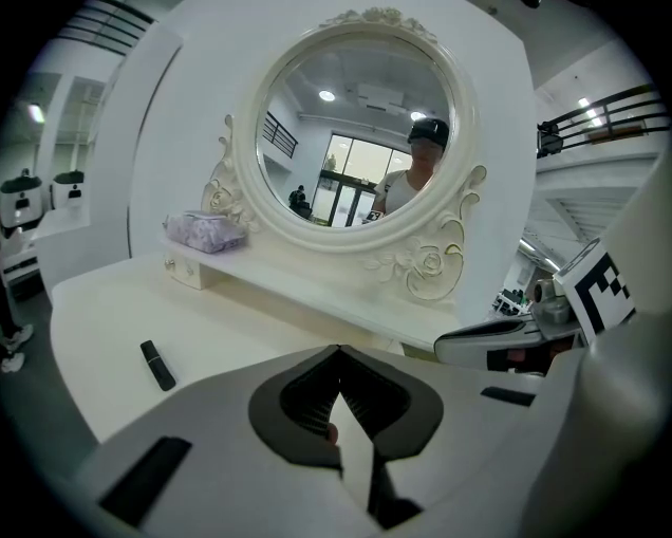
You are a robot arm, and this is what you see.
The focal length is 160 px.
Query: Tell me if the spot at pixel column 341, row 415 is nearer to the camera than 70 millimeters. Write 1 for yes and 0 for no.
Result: 0
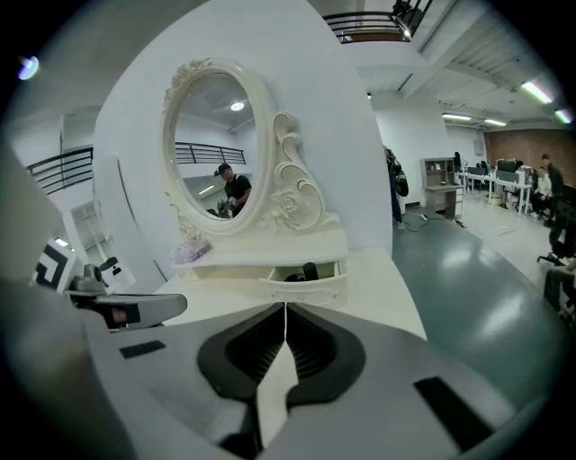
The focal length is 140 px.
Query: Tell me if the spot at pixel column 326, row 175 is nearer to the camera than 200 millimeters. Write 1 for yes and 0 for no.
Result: 0
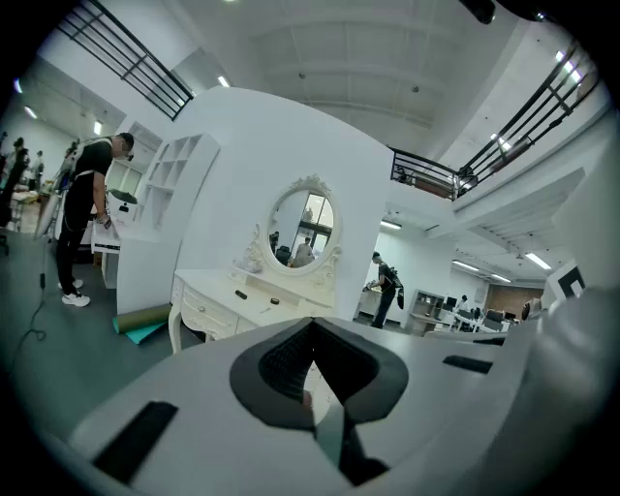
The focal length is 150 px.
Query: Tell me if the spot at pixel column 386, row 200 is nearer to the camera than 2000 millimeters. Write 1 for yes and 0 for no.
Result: 1
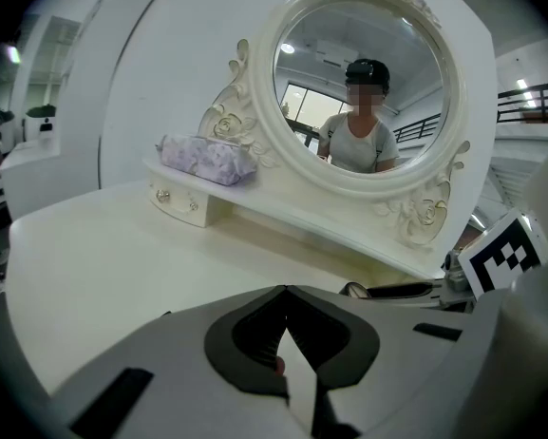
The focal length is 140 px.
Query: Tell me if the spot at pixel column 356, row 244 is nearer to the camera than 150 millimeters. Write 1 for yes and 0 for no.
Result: 0
